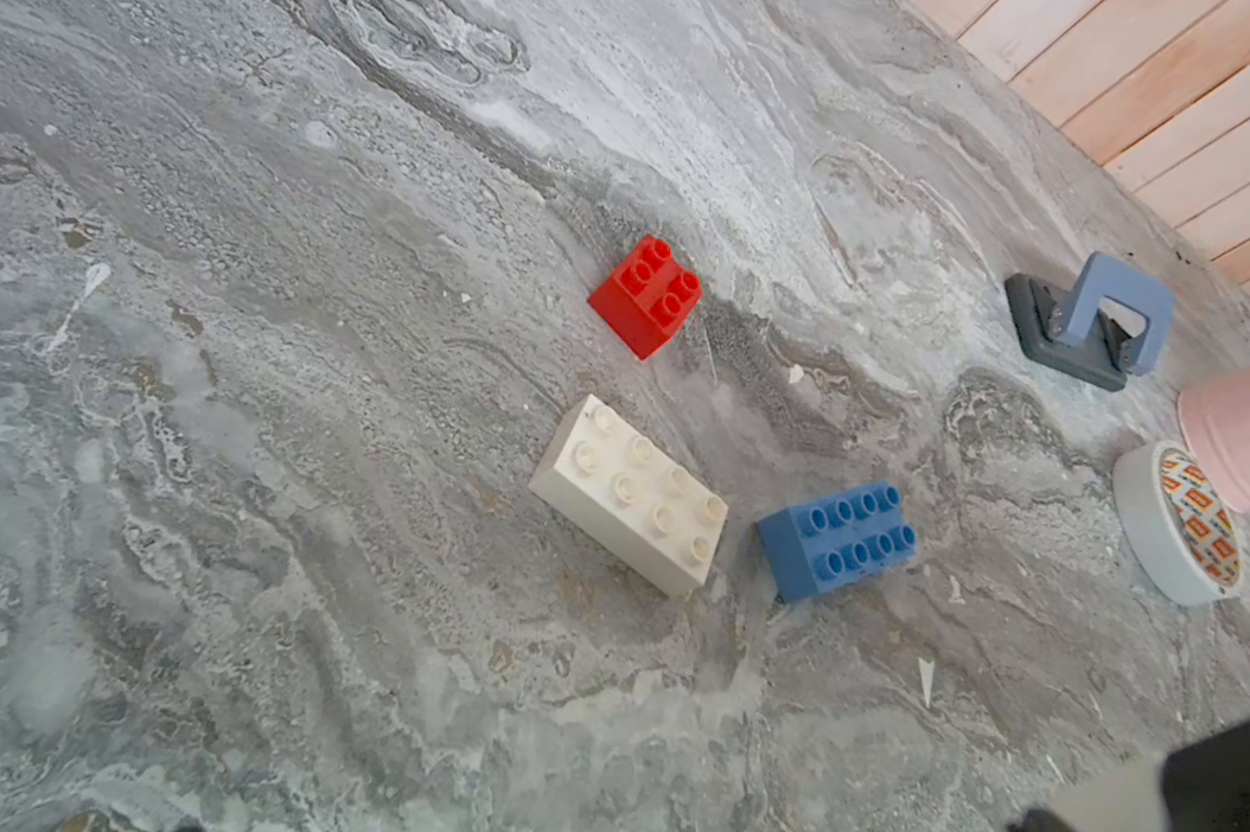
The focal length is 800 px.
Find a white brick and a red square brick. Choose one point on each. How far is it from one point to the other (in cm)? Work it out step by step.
White brick: pixel (635, 492), depth ~ 26.0 cm
Red square brick: pixel (646, 294), depth ~ 30.1 cm
Gap across the image ~ 6.6 cm
Depth gap = 30.1 - 26.0 = 4.1 cm
Straight-line distance = sqrt(gap across the image**2 + depth gap**2) = sqrt(6.6**2 + 4.1**2) = 7.8 cm
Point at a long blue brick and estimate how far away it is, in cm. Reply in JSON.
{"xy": [839, 539], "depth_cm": 30.6}
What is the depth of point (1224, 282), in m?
0.760
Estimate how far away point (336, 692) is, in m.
0.208
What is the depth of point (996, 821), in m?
0.321
